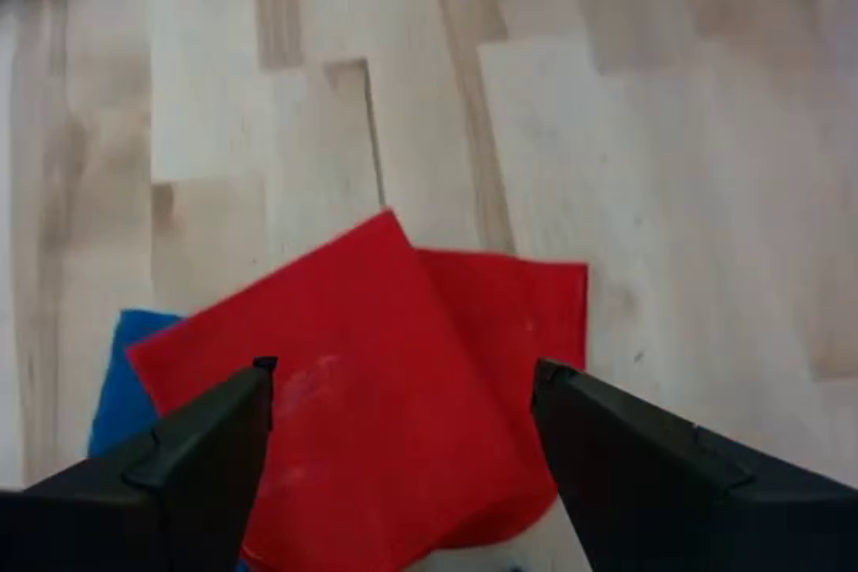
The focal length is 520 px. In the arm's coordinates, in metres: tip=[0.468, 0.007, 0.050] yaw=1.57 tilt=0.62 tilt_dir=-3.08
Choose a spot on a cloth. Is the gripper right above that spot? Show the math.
Cloth: at (371, 398)
Where the gripper would land: (401, 394)
Gap right in the image ~ -0.009 m
Gap up in the image ~ -0.001 m
Image right, in the arm's axes = (cos(yaw), sin(yaw)) = (cos(1.57), sin(1.57)) = (0.001, 1.000)
Image up, in the arm's axes = (-sin(yaw), cos(yaw)) = (-1.000, 0.001)
Move = gap right * image right + gap up * image up = -0.009 * (0.001, 1.000) + (-0.001) * (-1.000, 0.001) = (0.001, -0.009) m
Target = tip + move = (0.468, 0.007) + (0.001, -0.009) = (0.469, -0.002) m
Length of the move = sqrt(0.001**2 + (-0.009)**2) = 0.009 m
Lined up (within 0.02 m)? 0.009 < 0.02, so yes
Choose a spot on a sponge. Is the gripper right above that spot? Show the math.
Sponge: at (119, 394)
Where the gripper would land: (401, 394)
Gap right in the image ~ -0.086 m
Gap up in the image ~ 0.000 m
Image right, in the arm's axes = (cos(yaw), sin(yaw)) = (cos(1.57), sin(1.57)) = (0.001, 1.000)
Image up, in the arm's axes = (-sin(yaw), cos(yaw)) = (-1.000, 0.001)
Move = gap right * image right + gap up * image up = -0.086 * (0.001, 1.000) + 0.000 * (-1.000, 0.001) = (0.000, -0.086) m
Target = tip + move = (0.468, 0.007) + (0.000, -0.086) = (0.468, -0.079) m
Length of the move = sqrt(0.000**2 + (-0.086)**2) = 0.086 m
Lined up (within 0.02 m)? 0.086 >= 0.02, so no
